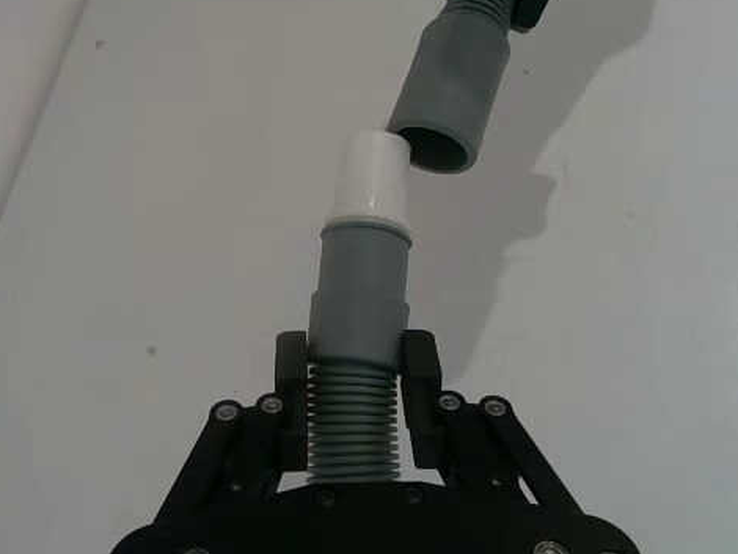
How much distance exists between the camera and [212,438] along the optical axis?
0.450 feet

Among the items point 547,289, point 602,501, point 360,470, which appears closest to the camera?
point 360,470

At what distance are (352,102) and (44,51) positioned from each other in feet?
0.98

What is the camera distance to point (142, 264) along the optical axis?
1.182 feet

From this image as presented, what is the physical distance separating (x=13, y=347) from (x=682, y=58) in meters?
0.41

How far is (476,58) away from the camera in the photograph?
6.82 inches

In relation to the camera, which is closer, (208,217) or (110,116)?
(208,217)

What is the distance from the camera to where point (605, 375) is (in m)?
0.28

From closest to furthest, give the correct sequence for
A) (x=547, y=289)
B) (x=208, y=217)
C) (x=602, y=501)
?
(x=602, y=501) → (x=547, y=289) → (x=208, y=217)

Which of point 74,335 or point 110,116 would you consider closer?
point 74,335

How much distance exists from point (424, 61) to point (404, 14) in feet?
0.87

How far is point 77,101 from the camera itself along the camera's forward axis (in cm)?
45.3

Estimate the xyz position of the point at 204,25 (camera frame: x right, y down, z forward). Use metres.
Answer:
(-0.125, -0.191, 0.463)

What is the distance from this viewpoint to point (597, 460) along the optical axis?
0.26 meters

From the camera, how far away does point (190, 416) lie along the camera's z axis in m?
0.31

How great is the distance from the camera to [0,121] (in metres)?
0.46

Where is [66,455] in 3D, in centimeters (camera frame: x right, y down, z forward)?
(-15.6, 9.3, 30.9)

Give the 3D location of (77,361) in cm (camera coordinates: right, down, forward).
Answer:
(-16.3, 4.8, 33.6)

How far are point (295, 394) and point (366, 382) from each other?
0.02 metres

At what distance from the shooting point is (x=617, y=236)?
0.31m

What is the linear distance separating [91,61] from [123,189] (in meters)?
0.15

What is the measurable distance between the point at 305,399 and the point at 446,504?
50 millimetres

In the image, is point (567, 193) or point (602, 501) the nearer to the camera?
point (602, 501)
